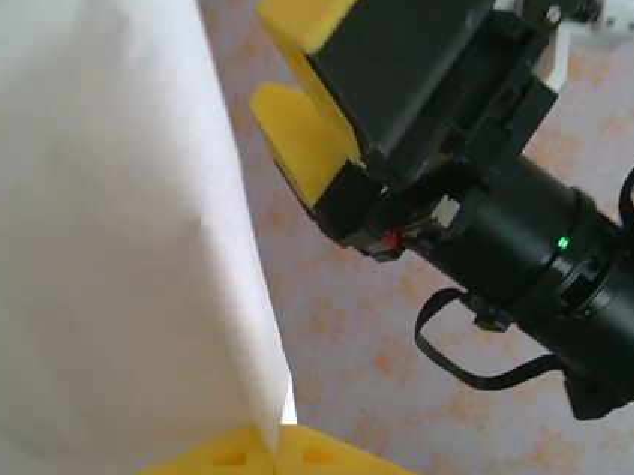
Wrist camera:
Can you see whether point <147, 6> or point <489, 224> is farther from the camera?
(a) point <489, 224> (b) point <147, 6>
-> a
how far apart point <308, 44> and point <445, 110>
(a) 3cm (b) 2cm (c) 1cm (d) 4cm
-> d
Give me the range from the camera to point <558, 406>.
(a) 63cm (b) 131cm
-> a
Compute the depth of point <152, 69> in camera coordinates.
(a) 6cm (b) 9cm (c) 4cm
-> b
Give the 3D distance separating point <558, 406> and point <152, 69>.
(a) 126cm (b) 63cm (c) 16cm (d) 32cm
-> b
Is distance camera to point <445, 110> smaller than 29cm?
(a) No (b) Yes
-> b
